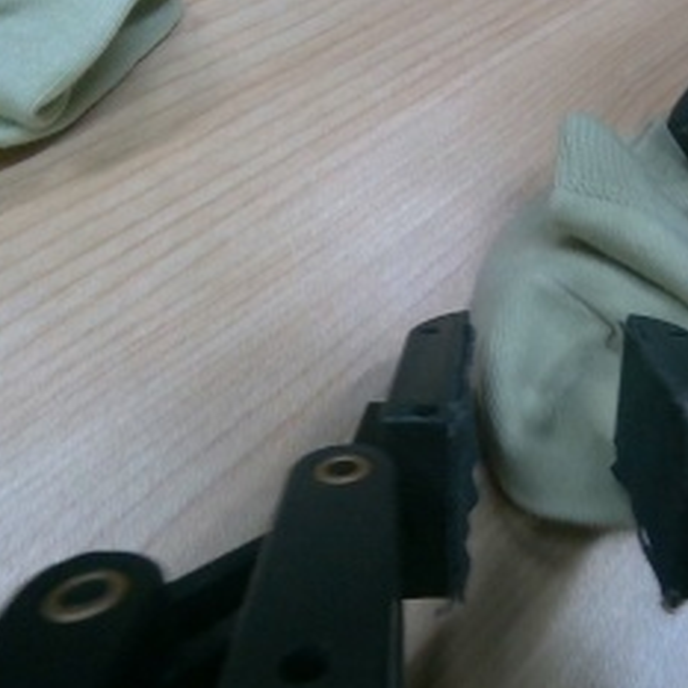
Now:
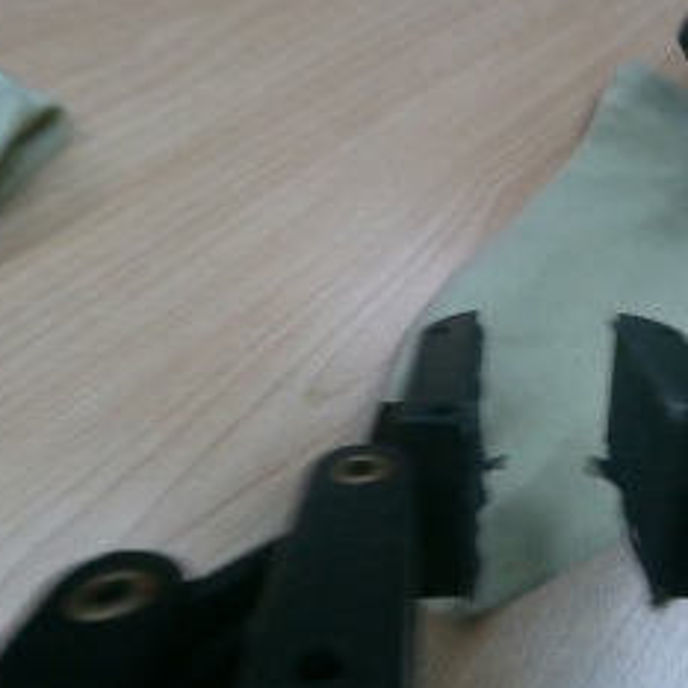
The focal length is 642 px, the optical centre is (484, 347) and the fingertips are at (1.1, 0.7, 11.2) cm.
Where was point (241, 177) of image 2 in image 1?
[381, 83]
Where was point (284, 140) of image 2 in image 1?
[426, 45]
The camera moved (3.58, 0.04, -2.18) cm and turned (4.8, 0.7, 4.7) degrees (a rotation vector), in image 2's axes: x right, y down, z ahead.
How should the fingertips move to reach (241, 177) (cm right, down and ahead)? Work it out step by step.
Same point in image 1: (381, 83)
Lens distortion: small
With the camera's turn undone = (381, 83) rotated by (-4.8, -0.7, -4.7) degrees = (358, 153)
Disparity in x = 358 - 241 = 117 px
Pixels from centre = 358 - 484 = -126 px
Depth = (focal length · move right - pixels from centre · move ahead) / disparity = (642 · 3.58 - (-126) · (-2.18)) / 117 = (2298.36 - 274.68) / 117 = 2023.68 / 117 = 17.3 cm
Right of the camera = (x - centre x) · depth / focal length = (241 - 484) · 17.3 / 642 = -6.5 cm
Down from the camera = (y - centre y) · depth / focal length = (177 - 347) · 17.3 / 642 = -4.6 cm
Offset = (right, down, depth) - fingertips = (-6.5, -4.6, 17.3) - (1.1, 0.7, 11.2) = (-7.6, -5.3, 6.1) cm
Between the fingers? no
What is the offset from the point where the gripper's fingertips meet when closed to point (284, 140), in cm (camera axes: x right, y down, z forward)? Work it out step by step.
Same point in image 1: (426, 45)
Lens distortion: small
With the camera's turn undone = (426, 45) rotated by (-4.8, -0.7, -4.7) degrees = (399, 114)
Disparity in x = 399 - 284 = 115 px
Pixels from centre = 399 - 484 = -85 px
Depth = (focal length · move right - pixels from centre · move ahead) / disparity = (642 · 3.58 - (-85) · (-2.18)) / 115 = (2298.36 - 185.3) / 115 = 2113.06 / 115 = 18.4 cm
Right of the camera = (x - centre x) · depth / focal length = (284 - 484) · 18.4 / 642 = -5.7 cm
Down from the camera = (y - centre y) · depth / focal length = (140 - 347) · 18.4 / 642 = -5.9 cm
Offset = (right, down, depth) - fingertips = (-5.7, -5.9, 18.4) - (1.1, 0.7, 11.2) = (-6.8, -6.6, 7.2) cm
Between the fingers? no
